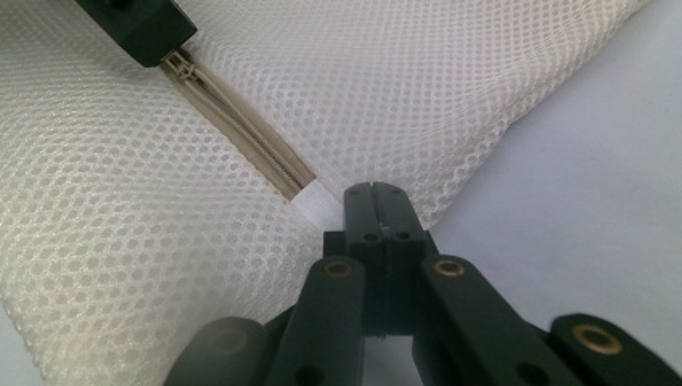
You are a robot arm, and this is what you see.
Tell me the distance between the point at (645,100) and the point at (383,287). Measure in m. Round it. 0.16 meters
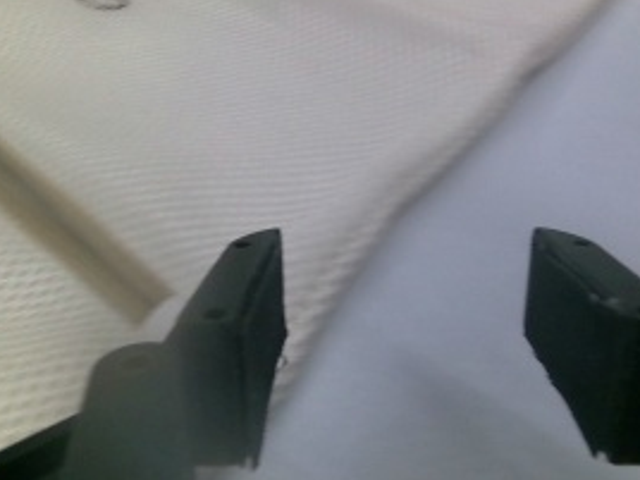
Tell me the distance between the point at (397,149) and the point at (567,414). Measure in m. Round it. 0.11 meters
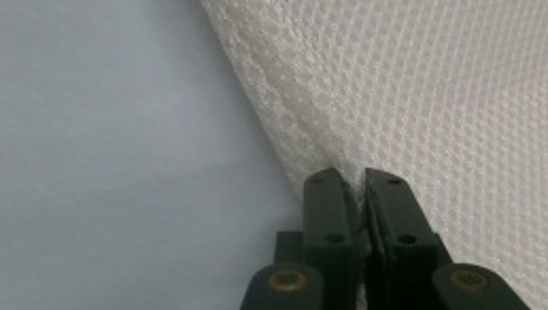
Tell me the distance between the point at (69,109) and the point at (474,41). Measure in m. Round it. 0.13 meters
